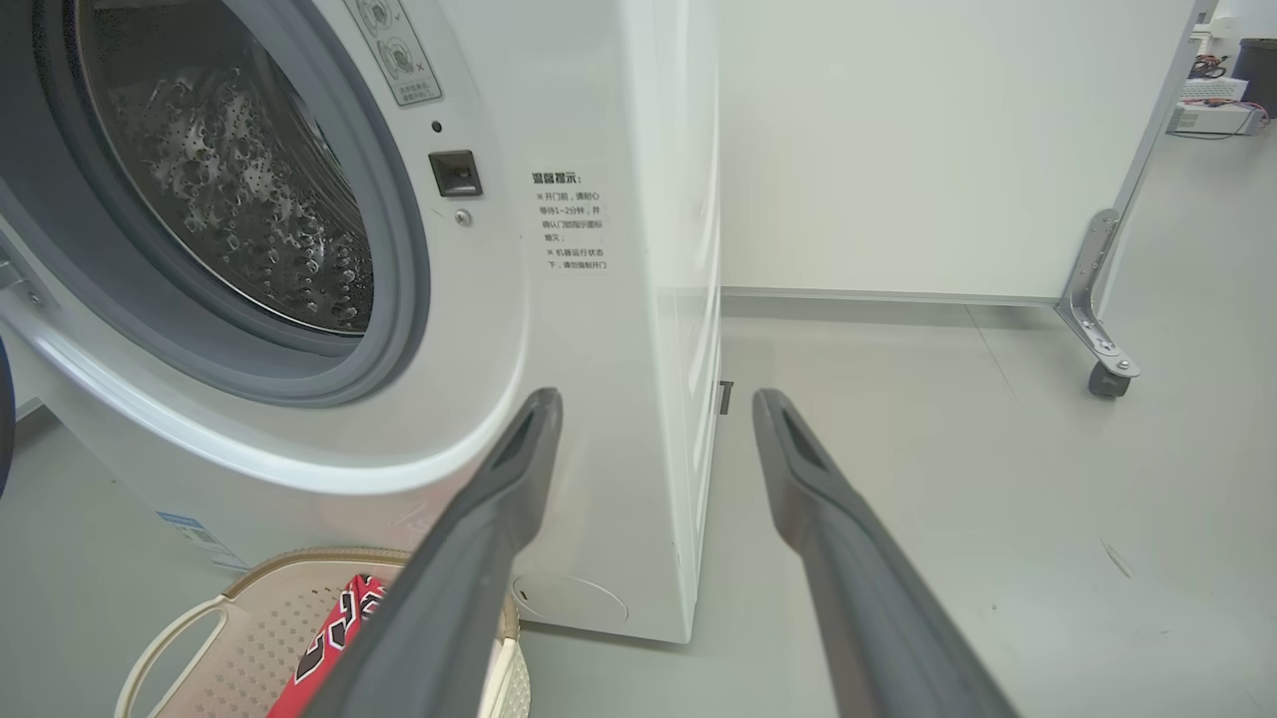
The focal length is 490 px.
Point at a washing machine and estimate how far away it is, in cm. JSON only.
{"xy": [361, 200], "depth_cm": 24.9}
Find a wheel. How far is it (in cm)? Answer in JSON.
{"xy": [1105, 385], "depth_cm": 69.3}
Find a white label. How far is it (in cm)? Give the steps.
Location: (570, 217)
Edges: (562, 163), (575, 276)
Size in the image = sqrt((575 - 562)^2 + (276 - 163)^2) = 114 px
Actual size ≈ 5.0 cm
Depth = focal length * actual size / size in the image = 490 * 5.0 / 114 = 21.5 cm
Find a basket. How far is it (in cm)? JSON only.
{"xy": [272, 606], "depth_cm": 45.3}
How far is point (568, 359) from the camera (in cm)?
27.2
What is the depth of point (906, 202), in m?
0.747
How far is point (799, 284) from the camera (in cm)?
87.2
